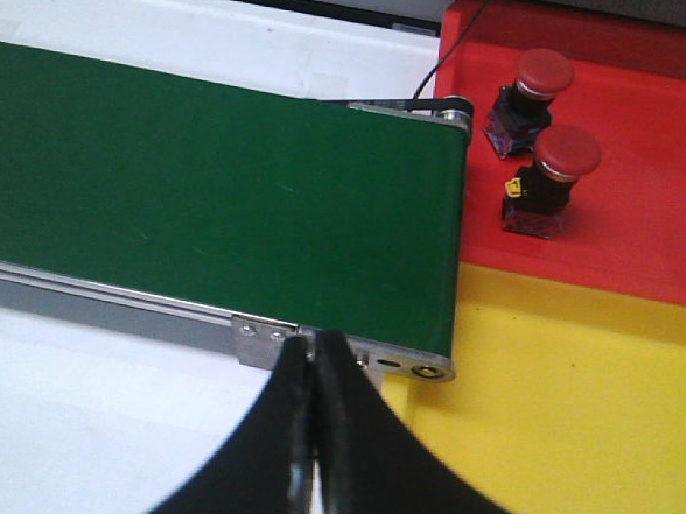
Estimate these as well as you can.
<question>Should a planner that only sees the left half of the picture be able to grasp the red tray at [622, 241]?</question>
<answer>No.</answer>
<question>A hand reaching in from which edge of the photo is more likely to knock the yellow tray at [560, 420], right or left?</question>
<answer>Right.</answer>
